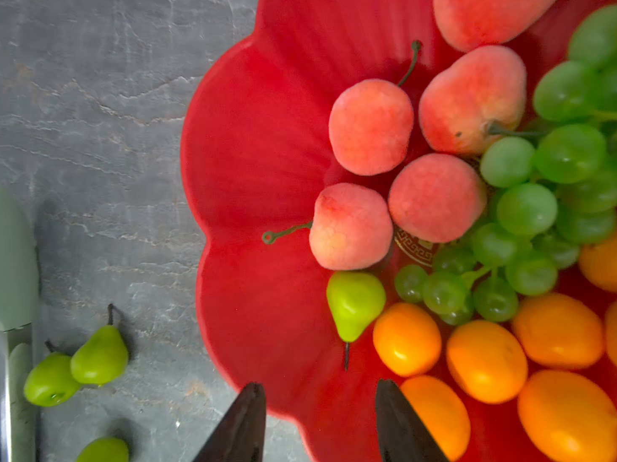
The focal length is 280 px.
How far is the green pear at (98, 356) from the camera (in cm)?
17.3
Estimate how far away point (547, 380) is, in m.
0.12
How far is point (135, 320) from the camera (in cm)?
20.4
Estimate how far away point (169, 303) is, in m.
0.20
